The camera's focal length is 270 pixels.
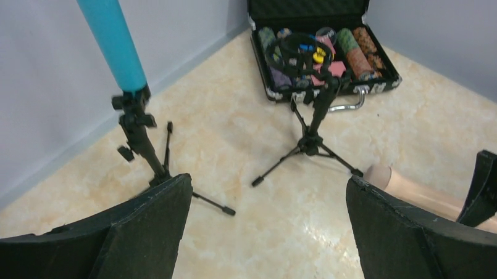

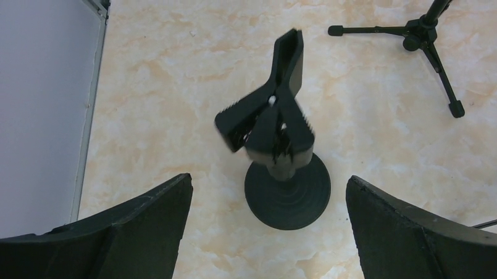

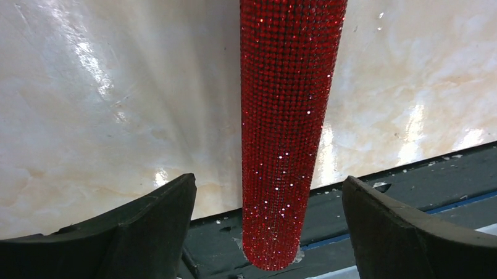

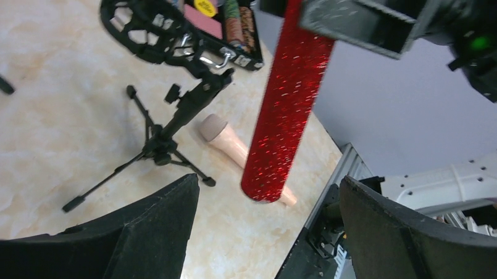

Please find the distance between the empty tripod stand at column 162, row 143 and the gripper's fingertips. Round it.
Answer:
Approximately 22 centimeters.
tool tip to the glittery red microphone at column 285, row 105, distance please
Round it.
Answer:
Approximately 6 centimeters.
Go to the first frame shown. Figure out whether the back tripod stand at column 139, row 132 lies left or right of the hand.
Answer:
Left.
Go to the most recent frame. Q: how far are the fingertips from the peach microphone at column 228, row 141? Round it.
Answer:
Approximately 31 centimeters.
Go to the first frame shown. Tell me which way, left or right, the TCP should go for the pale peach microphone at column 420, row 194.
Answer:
Right.
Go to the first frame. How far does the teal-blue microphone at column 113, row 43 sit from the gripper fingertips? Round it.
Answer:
Approximately 22 centimeters.
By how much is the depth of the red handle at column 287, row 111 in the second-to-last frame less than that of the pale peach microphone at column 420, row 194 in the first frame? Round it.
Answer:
34 centimeters.
